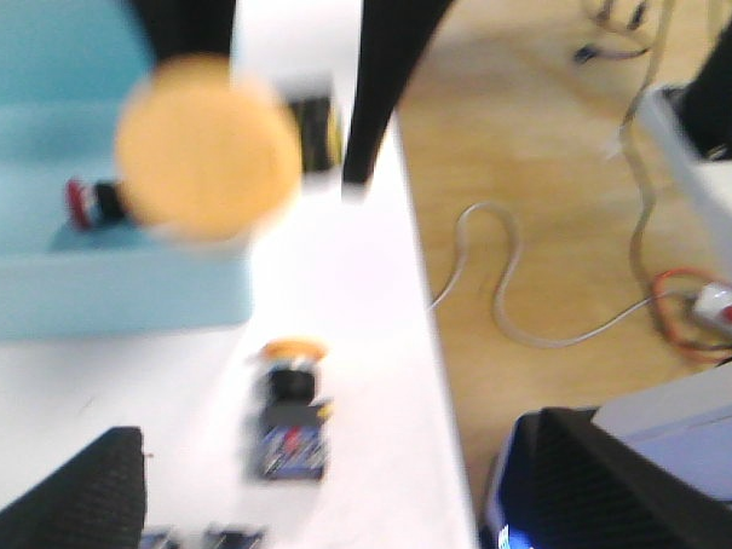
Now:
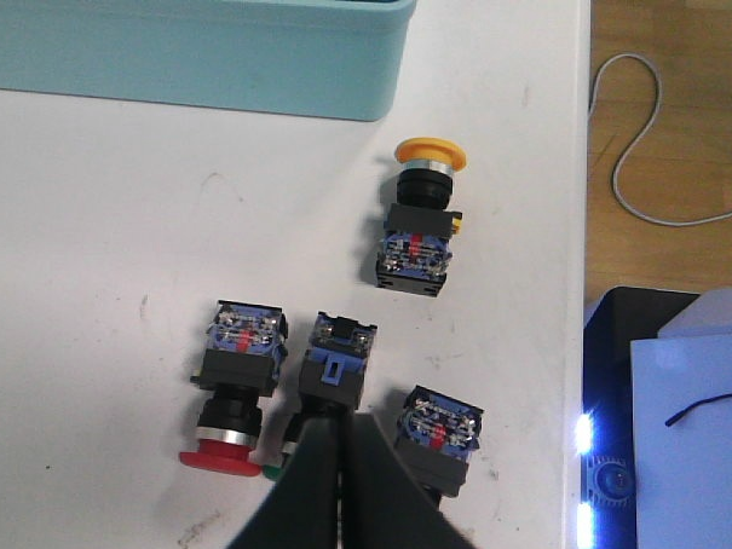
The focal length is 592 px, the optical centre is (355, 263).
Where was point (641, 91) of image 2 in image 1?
[502, 232]
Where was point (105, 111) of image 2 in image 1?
out of view
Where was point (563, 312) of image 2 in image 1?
[440, 474]
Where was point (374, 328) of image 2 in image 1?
[260, 535]
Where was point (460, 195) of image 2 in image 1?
[328, 379]
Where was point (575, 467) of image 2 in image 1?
out of view
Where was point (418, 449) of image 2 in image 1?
out of view
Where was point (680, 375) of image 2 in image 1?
hidden
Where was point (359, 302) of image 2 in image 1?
[247, 505]
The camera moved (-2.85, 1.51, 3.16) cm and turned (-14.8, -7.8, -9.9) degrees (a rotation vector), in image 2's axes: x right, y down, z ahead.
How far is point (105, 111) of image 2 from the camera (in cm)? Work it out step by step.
In image 1: out of view, so can't triangulate
Depth by eye ~ 35.6 cm
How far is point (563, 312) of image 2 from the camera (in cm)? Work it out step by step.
In image 1: (440, 474)
Lens distortion: small
Without the rotation = (440, 474) rotated by (14.8, 7.8, 9.9) degrees = (493, 334)
Disparity in x = 493 - 563 = -70 px
Pixels from centre = 493 - 355 = 138 px
Depth = (focal length * move right - pixels from centre * move ahead) / disparity = (592 * (-2.85) - 138 * 3.16) / (-70) = (-1687.2 - 436.08) / (-70) = -2123.28 / (-70) = 30.3 cm
